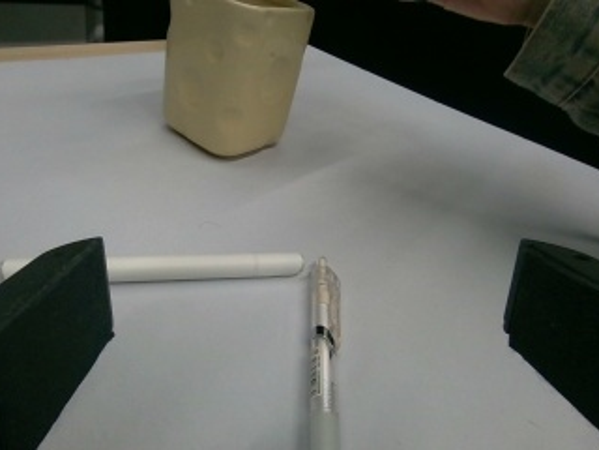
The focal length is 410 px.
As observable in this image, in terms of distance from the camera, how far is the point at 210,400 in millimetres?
163

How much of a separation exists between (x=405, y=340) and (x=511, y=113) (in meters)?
0.531

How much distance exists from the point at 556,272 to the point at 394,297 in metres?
0.170

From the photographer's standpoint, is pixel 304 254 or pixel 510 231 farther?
pixel 510 231

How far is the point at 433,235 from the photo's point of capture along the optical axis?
1.015ft

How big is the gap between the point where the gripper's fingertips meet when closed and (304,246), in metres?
0.144

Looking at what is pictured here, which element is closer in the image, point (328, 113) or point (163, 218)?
point (163, 218)

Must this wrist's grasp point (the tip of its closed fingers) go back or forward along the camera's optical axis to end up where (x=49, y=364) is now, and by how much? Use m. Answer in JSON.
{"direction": "back", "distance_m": 0.052}

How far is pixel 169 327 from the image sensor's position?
7.27 inches

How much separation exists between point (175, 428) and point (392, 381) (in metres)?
0.102

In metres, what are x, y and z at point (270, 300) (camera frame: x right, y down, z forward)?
(-0.016, 0.040, 0.215)

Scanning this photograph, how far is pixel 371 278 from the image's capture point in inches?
9.86

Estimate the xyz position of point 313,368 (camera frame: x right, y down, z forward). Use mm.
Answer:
(6, 63, 180)

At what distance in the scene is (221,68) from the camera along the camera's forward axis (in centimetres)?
27.0

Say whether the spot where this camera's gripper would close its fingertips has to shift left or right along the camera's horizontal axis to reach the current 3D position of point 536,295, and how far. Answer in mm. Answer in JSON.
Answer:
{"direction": "right", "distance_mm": 43}

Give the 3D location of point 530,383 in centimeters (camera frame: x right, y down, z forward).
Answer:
(12.0, 8.3, 21.9)

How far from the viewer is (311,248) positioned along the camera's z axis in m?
0.258

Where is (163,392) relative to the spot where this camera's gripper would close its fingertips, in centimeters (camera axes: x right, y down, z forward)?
(-5.7, 6.0, 4.6)

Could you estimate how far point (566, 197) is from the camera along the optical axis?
0.432 m

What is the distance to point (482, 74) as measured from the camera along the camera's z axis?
0.628m

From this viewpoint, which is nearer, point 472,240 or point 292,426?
point 292,426

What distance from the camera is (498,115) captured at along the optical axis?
2.085ft

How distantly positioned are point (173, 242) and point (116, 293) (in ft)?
0.153

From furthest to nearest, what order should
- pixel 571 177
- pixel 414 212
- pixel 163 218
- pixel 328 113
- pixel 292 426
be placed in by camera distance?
pixel 571 177
pixel 328 113
pixel 414 212
pixel 163 218
pixel 292 426

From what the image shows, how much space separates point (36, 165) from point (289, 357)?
0.200m

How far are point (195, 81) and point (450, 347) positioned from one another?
238 millimetres

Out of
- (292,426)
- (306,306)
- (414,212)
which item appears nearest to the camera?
(292,426)
